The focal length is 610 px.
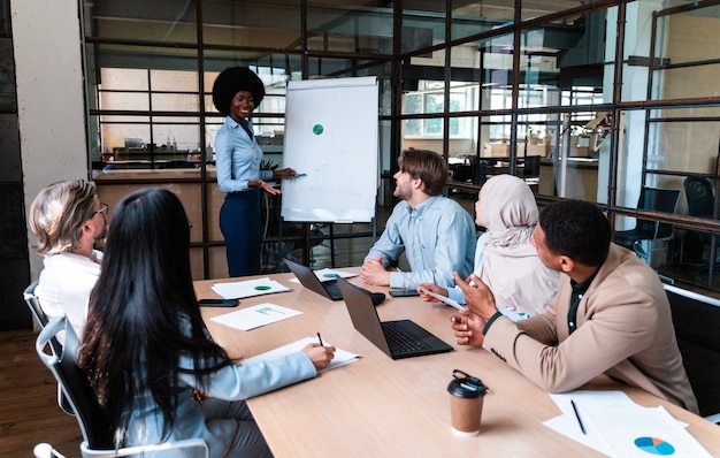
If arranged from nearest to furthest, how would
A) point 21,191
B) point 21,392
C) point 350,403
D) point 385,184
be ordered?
point 350,403, point 21,392, point 21,191, point 385,184

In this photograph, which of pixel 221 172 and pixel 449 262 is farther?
pixel 221 172

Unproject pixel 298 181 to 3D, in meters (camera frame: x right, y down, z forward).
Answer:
(-0.44, -0.34, 4.40)

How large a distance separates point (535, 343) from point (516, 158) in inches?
80.8

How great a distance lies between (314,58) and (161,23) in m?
1.12

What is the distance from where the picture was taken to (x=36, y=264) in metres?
4.21

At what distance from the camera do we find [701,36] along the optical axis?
7.85 ft

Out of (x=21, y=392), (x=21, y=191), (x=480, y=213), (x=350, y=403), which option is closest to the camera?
(x=350, y=403)

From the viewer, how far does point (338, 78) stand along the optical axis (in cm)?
439

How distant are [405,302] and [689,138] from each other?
131 centimetres

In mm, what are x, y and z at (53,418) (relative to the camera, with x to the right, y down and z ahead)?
(-1508, 931, 3004)

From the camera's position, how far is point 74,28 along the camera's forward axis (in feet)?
13.3

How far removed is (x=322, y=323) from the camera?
81.9 inches

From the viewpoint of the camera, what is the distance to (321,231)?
4883 mm

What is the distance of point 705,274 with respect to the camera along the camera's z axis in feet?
8.00

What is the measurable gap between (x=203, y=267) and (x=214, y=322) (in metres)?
2.59

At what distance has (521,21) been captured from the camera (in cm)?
343

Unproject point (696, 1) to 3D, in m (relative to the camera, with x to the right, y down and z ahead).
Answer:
(1.32, -0.89, 2.40)

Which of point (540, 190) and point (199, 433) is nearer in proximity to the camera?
point (199, 433)

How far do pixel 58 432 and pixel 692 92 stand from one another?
3144 mm

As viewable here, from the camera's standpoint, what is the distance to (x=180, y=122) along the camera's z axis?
4.42 m

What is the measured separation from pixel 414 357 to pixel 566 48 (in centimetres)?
207

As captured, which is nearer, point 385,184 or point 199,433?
point 199,433
